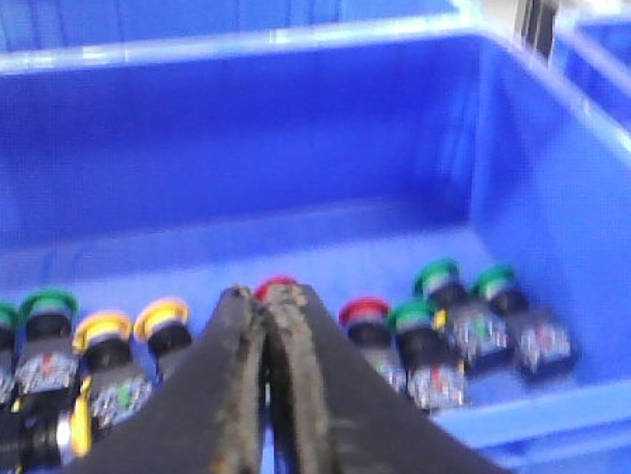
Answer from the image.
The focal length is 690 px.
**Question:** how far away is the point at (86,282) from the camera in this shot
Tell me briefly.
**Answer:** Somewhere near 517 mm.

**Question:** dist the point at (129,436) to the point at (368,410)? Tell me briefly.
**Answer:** Around 25 mm.

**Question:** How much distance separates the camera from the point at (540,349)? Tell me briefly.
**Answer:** The camera is 469 mm from the point at (540,349).

